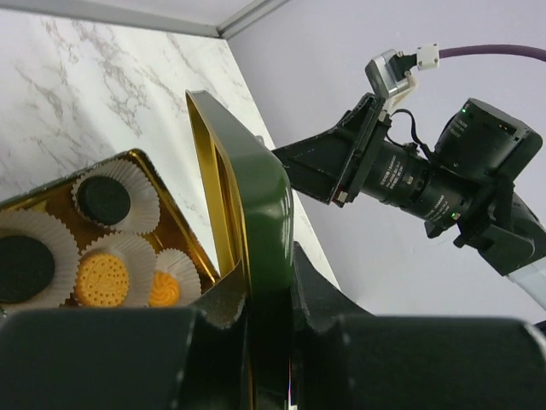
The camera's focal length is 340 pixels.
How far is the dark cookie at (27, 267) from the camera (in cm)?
23.6
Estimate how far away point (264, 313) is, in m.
0.09
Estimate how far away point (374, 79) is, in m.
0.29
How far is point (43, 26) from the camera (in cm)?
32.2
